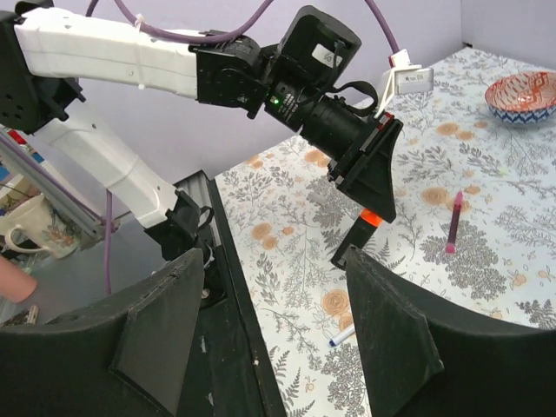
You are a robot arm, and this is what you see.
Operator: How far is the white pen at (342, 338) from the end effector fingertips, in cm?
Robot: It measures 32.6 centimetres.
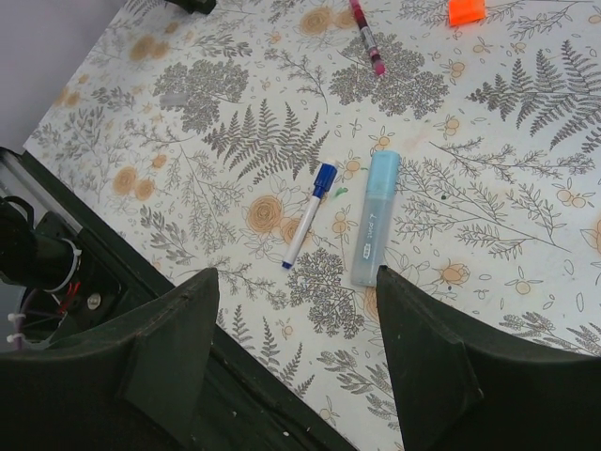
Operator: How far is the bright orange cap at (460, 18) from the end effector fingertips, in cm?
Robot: It measures 32.9 centimetres.
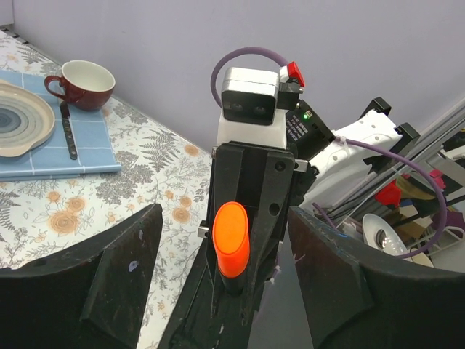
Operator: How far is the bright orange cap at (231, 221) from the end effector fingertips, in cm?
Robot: It measures 2.3 centimetres.
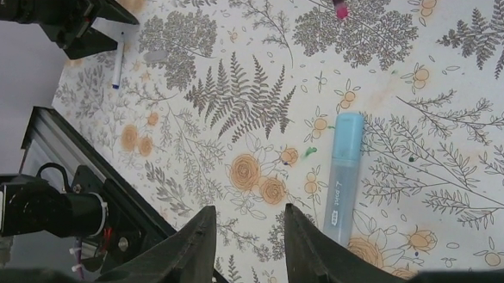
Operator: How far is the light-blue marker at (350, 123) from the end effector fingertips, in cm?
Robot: It measures 17.0 centimetres.
